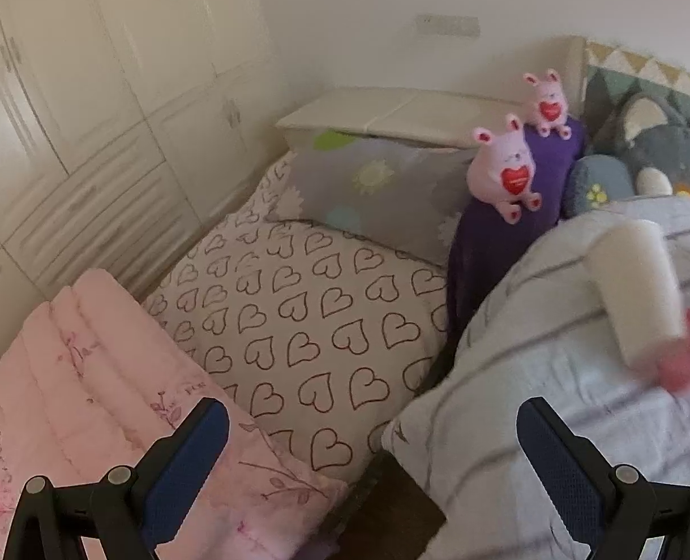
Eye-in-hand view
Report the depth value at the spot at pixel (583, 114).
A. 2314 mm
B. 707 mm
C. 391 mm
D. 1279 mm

B.

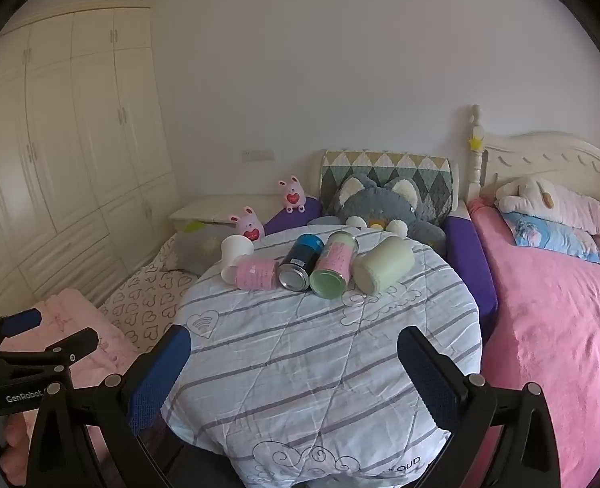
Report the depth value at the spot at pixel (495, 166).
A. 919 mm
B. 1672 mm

A.

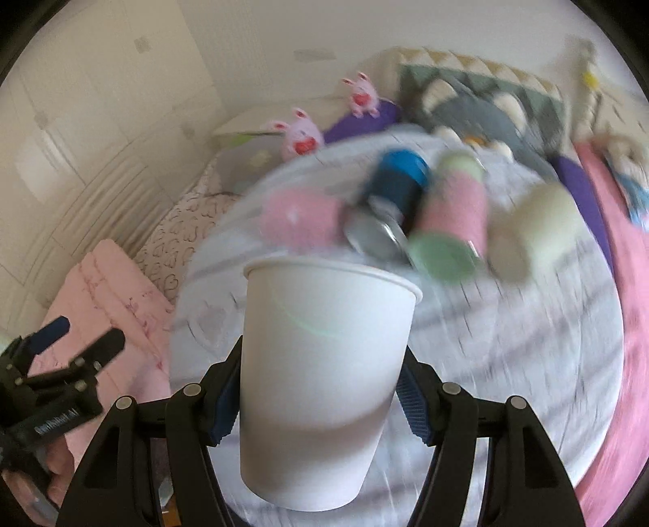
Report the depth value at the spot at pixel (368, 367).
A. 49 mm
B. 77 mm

B.

